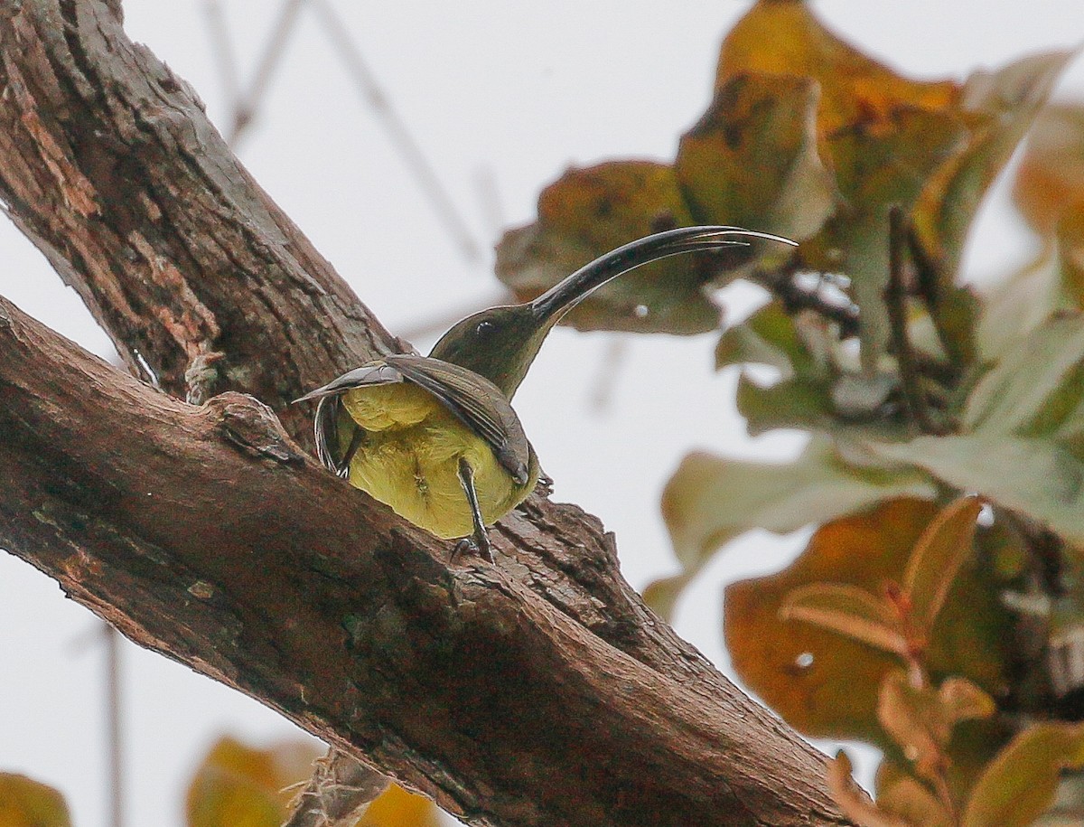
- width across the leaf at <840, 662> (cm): 4.8
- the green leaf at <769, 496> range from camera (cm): 40.0
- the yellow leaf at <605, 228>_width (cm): 3.7
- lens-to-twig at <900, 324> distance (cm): 38.7
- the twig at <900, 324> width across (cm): 0.4
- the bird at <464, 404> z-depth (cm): 30.3
